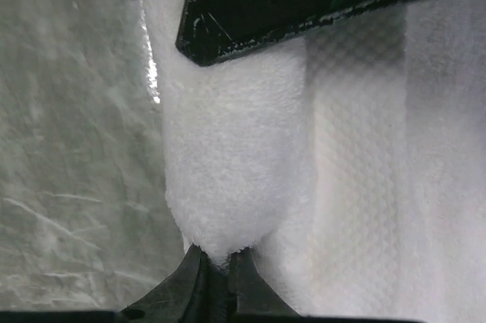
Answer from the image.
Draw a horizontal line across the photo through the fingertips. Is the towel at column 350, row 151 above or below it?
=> Above
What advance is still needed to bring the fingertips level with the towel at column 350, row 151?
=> 3.1cm
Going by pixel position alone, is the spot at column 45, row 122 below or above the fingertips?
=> Above
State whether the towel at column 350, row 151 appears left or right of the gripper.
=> Right
